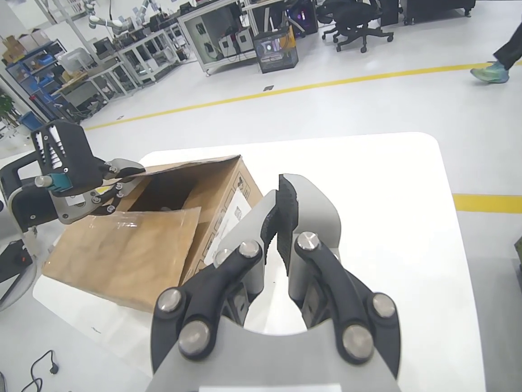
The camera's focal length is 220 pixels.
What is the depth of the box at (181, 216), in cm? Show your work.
True size ≈ 27.7 cm
Endpoints: (81, 289), (246, 169)
Size in pixels = sqrt((246 - 81)^2 + (289 - 169)^2) = 204 px
Distance from the camera = focal length * true size / size in pixels = 220 * 27.7 / 204 = 29.9 cm
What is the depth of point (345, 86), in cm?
200.6
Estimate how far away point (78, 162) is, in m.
0.19
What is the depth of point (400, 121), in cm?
147.5
